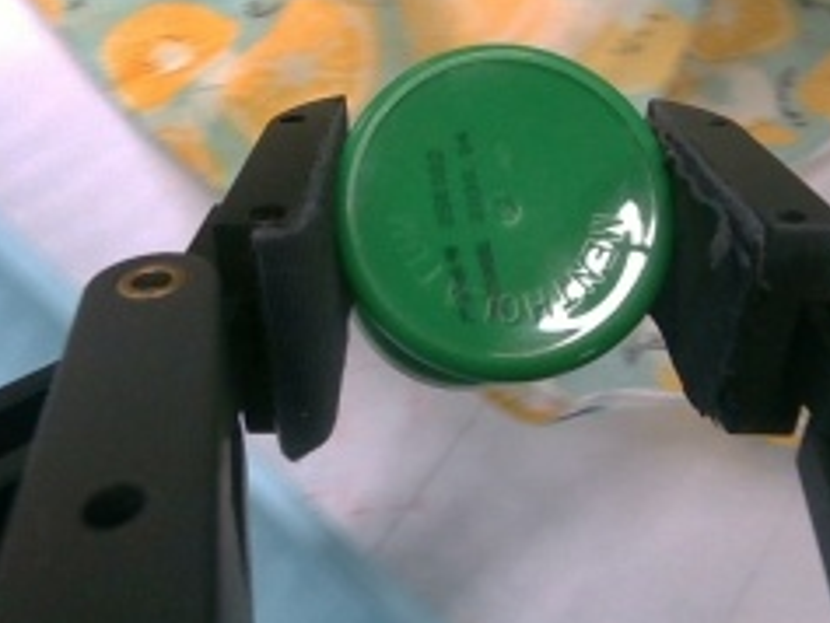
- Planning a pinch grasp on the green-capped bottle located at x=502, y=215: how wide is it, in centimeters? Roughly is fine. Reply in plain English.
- To grasp the green-capped bottle located at x=502, y=215, the gripper must open about 4 cm.
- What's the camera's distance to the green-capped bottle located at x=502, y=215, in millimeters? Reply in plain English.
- From the viewpoint of this photo, the green-capped bottle located at x=502, y=215 is 79 mm away.
